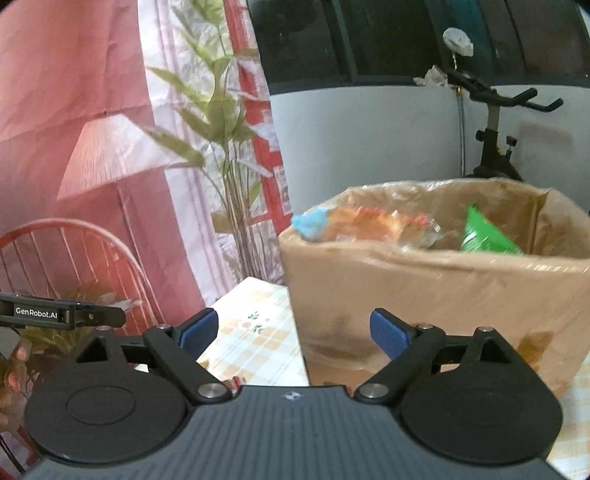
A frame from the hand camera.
What's the depth of the box at (435,307) in this frame (inches)?
=> About 6.5 in
Where in the image do you see an orange packet, and how far from the camera (in inches)?
=> (384,222), 8.2 in
